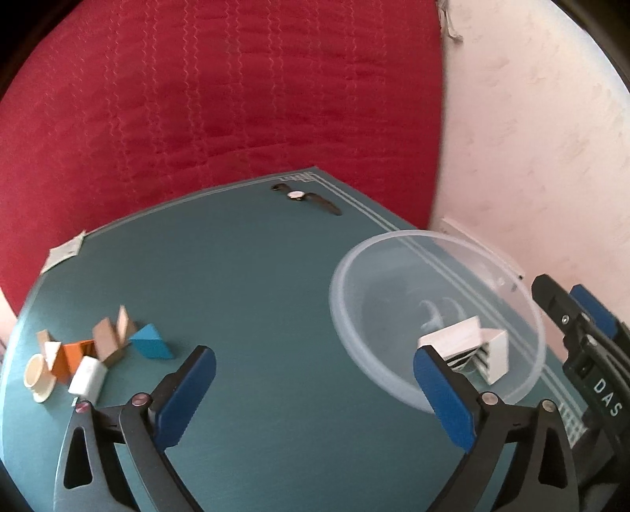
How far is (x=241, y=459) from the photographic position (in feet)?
0.424

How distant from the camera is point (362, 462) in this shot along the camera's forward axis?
0.128 meters

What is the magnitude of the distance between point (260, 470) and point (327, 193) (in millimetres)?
452

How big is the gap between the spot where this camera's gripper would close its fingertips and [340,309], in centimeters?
6.7

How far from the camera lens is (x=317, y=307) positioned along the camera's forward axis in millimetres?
240

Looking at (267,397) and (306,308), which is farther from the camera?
(306,308)

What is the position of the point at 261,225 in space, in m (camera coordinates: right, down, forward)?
(-0.084, -0.078, 0.367)

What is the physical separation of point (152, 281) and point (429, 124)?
0.888 m

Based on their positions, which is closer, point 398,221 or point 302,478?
point 302,478

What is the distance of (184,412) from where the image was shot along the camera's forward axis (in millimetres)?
69

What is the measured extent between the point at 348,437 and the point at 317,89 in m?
0.667

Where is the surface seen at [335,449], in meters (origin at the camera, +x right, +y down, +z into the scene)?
(0.014, 0.120, 0.137)

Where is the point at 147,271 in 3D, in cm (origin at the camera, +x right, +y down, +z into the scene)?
(-24.0, -0.6, 28.8)

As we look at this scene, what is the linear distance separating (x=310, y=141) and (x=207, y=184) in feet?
0.914

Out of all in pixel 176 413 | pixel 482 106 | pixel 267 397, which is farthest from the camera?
pixel 482 106

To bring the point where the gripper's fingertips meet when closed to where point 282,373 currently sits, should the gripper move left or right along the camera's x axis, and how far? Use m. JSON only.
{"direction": "left", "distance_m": 0.026}

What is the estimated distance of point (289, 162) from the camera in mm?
572

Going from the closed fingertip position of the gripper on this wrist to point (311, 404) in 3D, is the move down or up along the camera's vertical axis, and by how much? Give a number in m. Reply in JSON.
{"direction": "down", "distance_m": 0.062}

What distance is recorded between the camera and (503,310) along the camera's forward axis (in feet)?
0.726

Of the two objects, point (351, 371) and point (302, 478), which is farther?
point (351, 371)

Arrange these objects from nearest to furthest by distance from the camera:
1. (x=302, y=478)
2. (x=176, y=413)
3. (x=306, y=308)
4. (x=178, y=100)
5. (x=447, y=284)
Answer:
(x=176, y=413) < (x=302, y=478) < (x=306, y=308) < (x=447, y=284) < (x=178, y=100)

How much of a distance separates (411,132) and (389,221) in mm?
500

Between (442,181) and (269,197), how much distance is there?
0.707 m

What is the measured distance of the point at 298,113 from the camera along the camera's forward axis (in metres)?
0.500

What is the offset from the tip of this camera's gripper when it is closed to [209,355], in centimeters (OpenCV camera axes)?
(-4.7, 0.1, -3.4)

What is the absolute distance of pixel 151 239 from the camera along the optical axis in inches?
13.96

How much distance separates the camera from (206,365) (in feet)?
0.306
